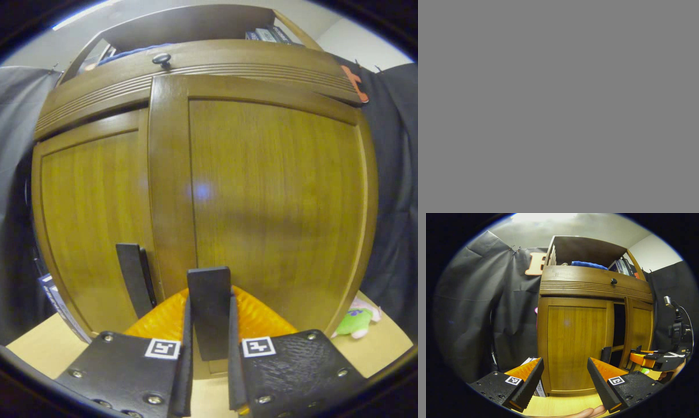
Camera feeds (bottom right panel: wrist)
How much further from the lens than the black handle located at (605, 354) is the wooden shoe cabinet located at (594, 286)? A rough figure will do. I'd say 0.04 m.
what is distance between the wooden shoe cabinet located at (594, 286) and the black knob located at (613, 280)
A rough figure will do. Close to 0.09 m.
what is distance of the black knob located at (613, 280) to the camera
A rough figure will do. Looks like 0.29 m.
Quick one: the blue cloth located at (589, 265) nearer the lens than the spot at pixel (560, 248)? yes
Please determine how far apart the black handle located at (605, 354) and the blue cloth located at (589, 265) are. A rough figure will do. Roughly 0.41 m in a straight line.
What's nearer the camera in this picture, the spot at pixel (617, 266) or the spot at pixel (581, 290)? I'd say the spot at pixel (581, 290).
